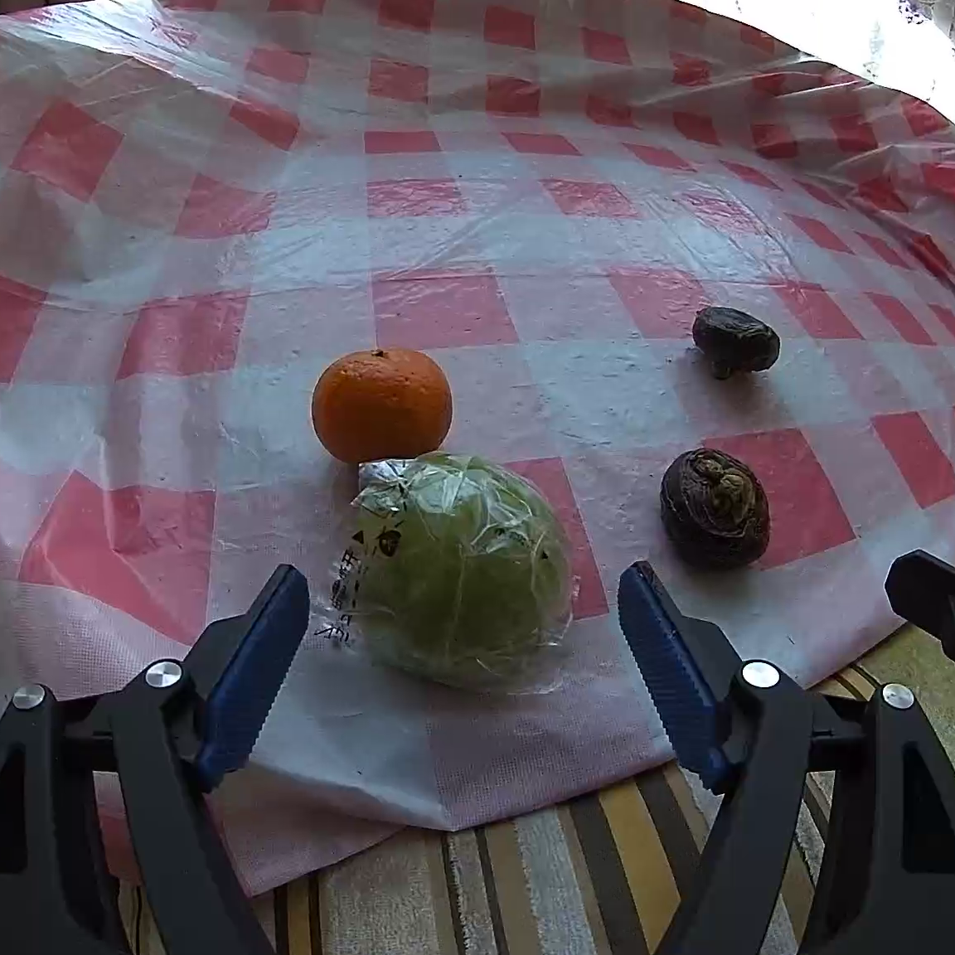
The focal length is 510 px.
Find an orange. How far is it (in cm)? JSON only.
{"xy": [382, 403], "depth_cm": 13.7}
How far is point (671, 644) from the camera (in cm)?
8.4
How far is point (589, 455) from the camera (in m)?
0.172
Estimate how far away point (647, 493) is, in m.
0.163
